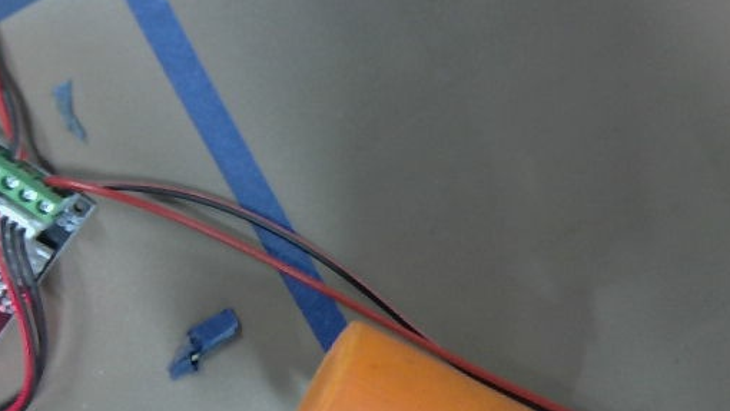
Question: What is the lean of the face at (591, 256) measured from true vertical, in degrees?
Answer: 90

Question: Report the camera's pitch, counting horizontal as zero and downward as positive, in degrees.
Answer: 87

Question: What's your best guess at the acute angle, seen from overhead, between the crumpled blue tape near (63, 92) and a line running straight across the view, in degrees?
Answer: 78

